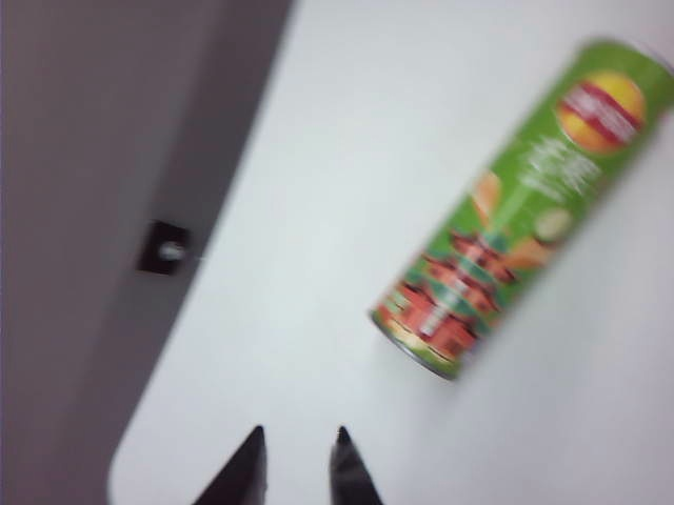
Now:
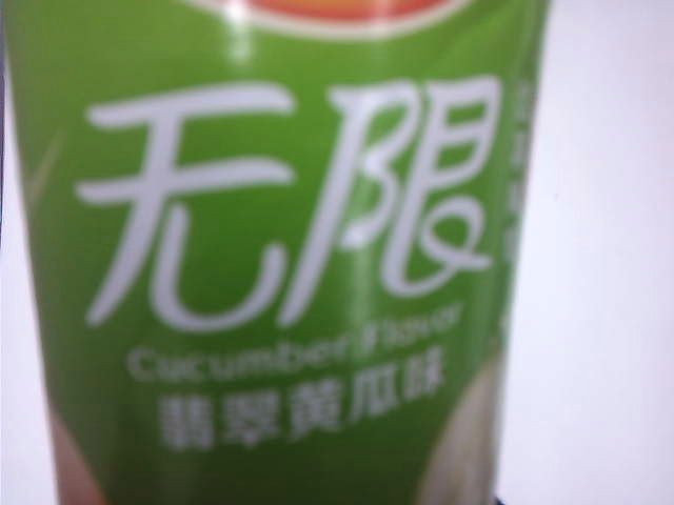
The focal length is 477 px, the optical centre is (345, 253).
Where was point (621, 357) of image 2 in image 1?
out of view
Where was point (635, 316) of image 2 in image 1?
out of view
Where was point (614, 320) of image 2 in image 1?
out of view
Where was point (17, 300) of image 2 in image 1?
[252, 176]
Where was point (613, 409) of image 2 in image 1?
out of view
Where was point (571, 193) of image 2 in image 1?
out of view
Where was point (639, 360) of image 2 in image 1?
out of view
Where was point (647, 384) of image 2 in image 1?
out of view
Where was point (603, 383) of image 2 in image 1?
out of view
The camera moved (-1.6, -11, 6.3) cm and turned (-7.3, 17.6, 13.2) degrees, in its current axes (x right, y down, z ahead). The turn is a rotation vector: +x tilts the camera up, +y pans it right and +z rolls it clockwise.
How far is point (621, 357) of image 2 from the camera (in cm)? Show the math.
Same point in image 1: out of view, so can't triangulate
Depth by eye: about 26.0 cm
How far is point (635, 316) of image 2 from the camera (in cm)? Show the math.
Same point in image 1: out of view, so can't triangulate
Depth by eye: about 25.9 cm
